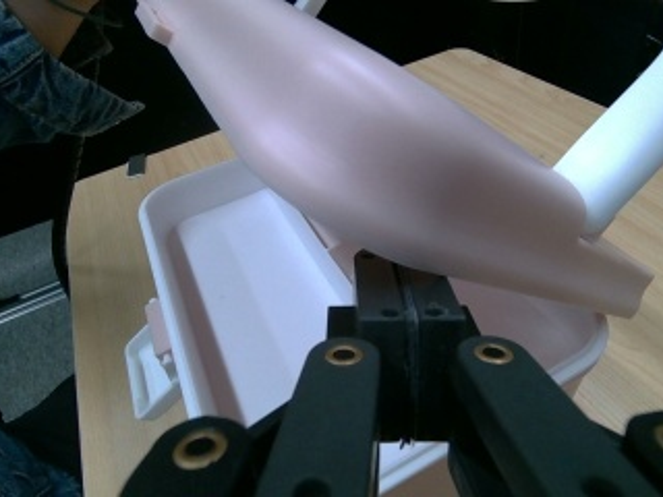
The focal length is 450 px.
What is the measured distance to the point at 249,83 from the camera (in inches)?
3.32

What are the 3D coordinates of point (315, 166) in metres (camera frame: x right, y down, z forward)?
(-0.003, -0.014, 0.077)

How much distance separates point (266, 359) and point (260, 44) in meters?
0.15

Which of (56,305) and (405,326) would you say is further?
(56,305)

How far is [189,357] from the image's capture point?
18.8 cm

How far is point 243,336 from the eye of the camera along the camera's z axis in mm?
219

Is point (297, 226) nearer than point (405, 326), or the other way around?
point (405, 326)

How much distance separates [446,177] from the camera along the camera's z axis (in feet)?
0.25

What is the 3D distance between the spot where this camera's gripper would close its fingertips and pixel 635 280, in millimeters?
75

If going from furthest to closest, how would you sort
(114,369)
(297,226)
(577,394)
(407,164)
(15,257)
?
(15,257) → (114,369) → (577,394) → (297,226) → (407,164)

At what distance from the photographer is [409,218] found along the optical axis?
0.08 m

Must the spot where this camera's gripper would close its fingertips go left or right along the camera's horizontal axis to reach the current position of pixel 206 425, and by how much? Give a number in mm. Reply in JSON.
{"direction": "left", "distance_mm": 31}

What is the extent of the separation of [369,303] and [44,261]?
5.623 feet

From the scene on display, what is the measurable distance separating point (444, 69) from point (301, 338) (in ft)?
1.81

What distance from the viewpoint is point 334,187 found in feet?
0.25

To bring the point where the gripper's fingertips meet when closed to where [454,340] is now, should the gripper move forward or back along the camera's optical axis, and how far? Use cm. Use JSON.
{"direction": "back", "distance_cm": 3.6}

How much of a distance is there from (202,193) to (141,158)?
0.35m

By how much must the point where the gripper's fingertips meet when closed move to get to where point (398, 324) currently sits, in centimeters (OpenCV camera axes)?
(-0.3, 0.6, -3.5)

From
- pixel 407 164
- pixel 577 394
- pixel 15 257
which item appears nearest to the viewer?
pixel 407 164

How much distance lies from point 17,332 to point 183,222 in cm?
132.4

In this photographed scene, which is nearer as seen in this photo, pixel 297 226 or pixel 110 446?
pixel 297 226

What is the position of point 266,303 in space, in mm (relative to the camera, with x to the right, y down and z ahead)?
(-33, 28, 233)

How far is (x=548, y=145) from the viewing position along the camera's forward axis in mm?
472

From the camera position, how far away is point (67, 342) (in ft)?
4.11

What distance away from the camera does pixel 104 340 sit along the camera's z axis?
373 millimetres

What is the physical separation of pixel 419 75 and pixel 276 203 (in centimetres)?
44.3

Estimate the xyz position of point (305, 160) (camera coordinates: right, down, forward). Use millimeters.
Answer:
(-4, -15, 78)
